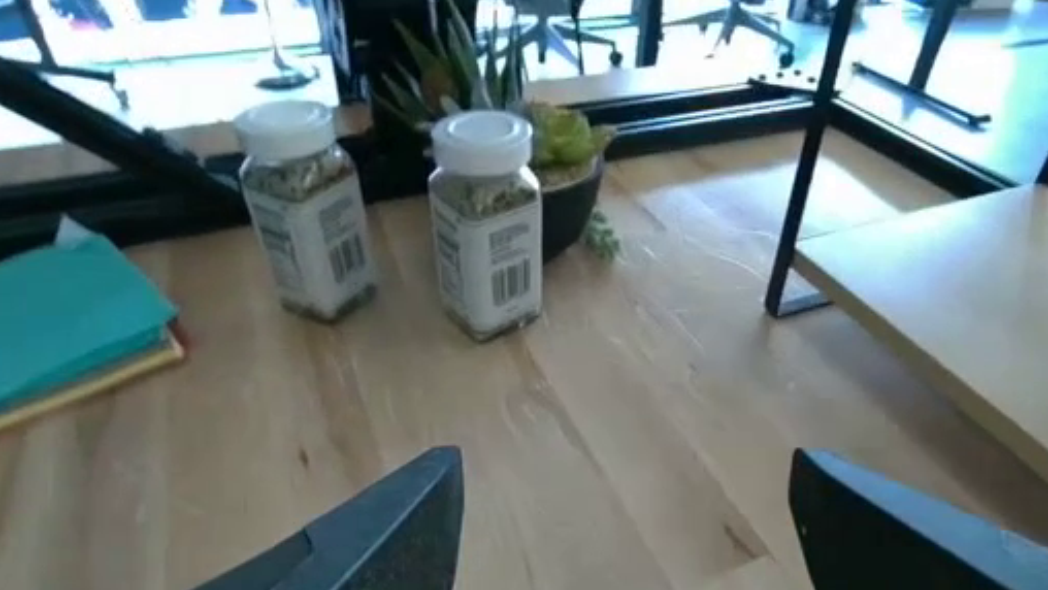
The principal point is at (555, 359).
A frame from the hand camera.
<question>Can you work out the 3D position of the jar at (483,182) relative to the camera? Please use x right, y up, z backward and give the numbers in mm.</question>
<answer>(-38, 79, -301)</answer>
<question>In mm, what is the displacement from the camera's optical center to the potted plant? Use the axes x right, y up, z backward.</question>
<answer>(-60, 150, -365)</answer>
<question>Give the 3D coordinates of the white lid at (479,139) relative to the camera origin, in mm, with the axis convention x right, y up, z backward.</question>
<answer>(-39, 97, -294)</answer>
